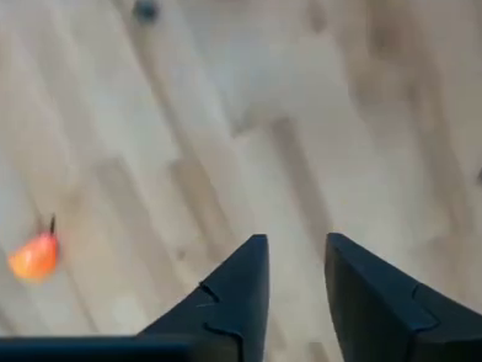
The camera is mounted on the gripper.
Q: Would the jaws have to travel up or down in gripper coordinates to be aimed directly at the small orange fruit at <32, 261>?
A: Down.
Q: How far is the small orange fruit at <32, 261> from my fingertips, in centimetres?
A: About 27.7 centimetres.
